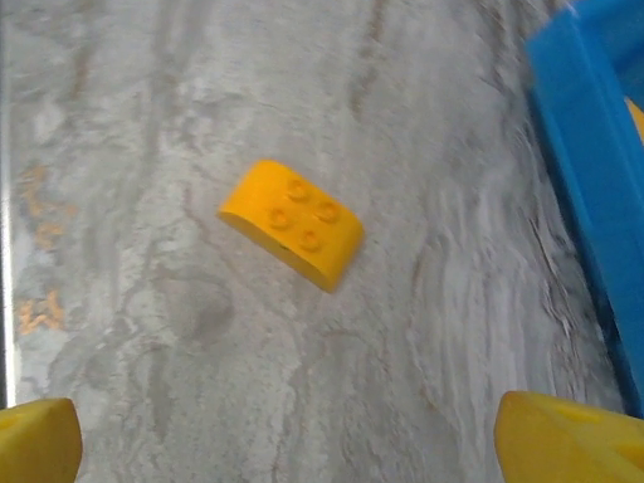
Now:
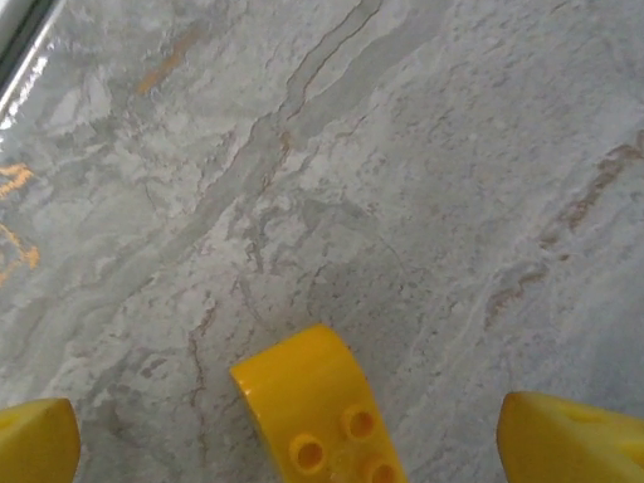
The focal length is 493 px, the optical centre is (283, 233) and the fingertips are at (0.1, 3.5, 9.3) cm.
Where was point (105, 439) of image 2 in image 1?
[170, 284]
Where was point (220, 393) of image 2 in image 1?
[219, 229]
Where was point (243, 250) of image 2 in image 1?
[184, 149]
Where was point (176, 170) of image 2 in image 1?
[121, 126]
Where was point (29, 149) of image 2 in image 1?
[34, 156]
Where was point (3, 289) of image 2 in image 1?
[65, 234]
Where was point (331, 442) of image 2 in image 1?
[289, 206]
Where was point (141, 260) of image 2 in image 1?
[131, 182]
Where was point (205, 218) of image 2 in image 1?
[152, 143]
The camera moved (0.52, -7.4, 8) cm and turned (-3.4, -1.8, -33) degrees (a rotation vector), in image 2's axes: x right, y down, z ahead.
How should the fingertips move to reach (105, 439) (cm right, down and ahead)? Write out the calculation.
Match in image 1: (170, 284)
Lens distortion: small
With the camera's turn undone = (170, 284) rotated by (3.4, 1.8, 33) degrees = (184, 191)
Parallax in y = 191 − 439 = -248 px
Pixels from centre = 191 − 233 = -42 px
Depth = (focal length × move down − pixels from centre × move ahead) / parallax = (493 × (-7.4) − (-42) × 8) / (-248) = (-3648.2 − (-336)) / (-248) = -3312.2 / (-248) = 13.4 cm
Right of the camera = (x − centre x) × depth / focal length = (105 − 283) × 13.4 / 493 = -4.8 cm
Down from the camera = (y − centre y) × depth / focal length = (439 − 233) × 13.4 / 493 = 5.6 cm
Offset = (right, down, depth) − fingertips = (-4.8, 5.6, 13.4) − (0.1, 3.5, 9.3) = (-4.9, 2.1, 4.1) cm
Is that point where the fingertips would close? no
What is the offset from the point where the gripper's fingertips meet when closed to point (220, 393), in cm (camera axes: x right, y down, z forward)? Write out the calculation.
Match in image 1: (219, 229)
Lens distortion: small
With the camera's turn undone = (219, 229) rotated by (3.4, 1.8, 33) degrees = (254, 171)
Parallax in y = 171 − 393 = -222 px
Pixels from centre = 171 − 233 = -62 px
Depth = (focal length × move down − pixels from centre × move ahead) / parallax = (493 × (-7.4) − (-62) × 8) / (-222) = (-3648.2 − (-496)) / (-222) = -3152.2 / (-222) = 14.2 cm
Right of the camera = (x − centre x) × depth / focal length = (220 − 283) × 14.2 / 493 = -1.8 cm
Down from the camera = (y − centre y) × depth / focal length = (393 − 233) × 14.2 / 493 = 4.6 cm
Offset = (right, down, depth) − fingertips = (-1.8, 4.6, 14.2) − (0.1, 3.5, 9.3) = (-1.9, 1.1, 4.9) cm
Is that point where the fingertips would close? no
